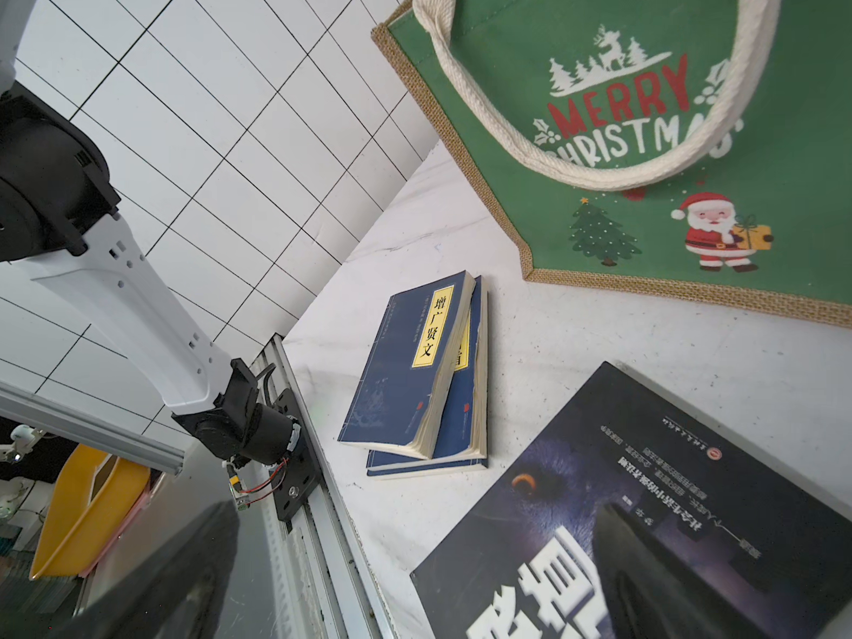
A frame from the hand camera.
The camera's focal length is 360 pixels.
Input: If a hook dragged the dark book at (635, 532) horizontally until it lined up with the picture's centre, would it move right or left?
(A) left
(B) right
Output: A
Input: To tow the dark book toward the nearer side edge of the picture, do you pull it right?
(A) no
(B) yes
Output: B
